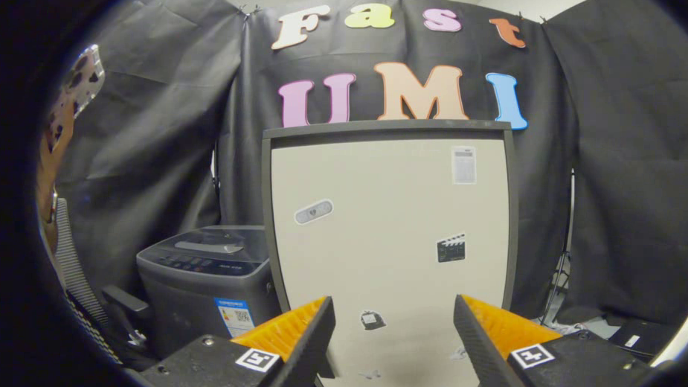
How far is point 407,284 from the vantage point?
32.5cm

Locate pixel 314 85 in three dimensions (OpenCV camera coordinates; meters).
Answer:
(-0.135, -0.472, 0.859)

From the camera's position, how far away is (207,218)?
82.0 cm

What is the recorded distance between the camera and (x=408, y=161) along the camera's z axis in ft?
1.05

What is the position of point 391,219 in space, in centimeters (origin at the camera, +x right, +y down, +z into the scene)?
(6.4, 4.0, 32.6)

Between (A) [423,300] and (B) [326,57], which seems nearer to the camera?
(A) [423,300]

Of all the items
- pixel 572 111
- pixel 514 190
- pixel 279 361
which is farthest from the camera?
pixel 572 111

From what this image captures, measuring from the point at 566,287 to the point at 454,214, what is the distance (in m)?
1.30

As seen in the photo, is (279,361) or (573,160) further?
(573,160)

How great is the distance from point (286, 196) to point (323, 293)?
0.555 ft

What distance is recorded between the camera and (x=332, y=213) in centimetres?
33.2

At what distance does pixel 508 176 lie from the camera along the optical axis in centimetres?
31.0

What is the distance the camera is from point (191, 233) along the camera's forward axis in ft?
1.99

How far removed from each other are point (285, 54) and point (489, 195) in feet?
3.33

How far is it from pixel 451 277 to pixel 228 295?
1.289ft

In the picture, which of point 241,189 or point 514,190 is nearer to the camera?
point 514,190

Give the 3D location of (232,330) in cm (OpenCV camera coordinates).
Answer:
(-24.7, 30.5, 37.9)

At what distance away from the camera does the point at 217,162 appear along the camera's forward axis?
2.932ft

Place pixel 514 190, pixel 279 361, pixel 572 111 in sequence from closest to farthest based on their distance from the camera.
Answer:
pixel 279 361
pixel 514 190
pixel 572 111

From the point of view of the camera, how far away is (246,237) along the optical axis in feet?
1.90

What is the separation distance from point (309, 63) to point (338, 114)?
0.31 m

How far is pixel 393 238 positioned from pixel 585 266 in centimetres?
123.1

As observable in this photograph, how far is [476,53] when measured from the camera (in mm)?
759
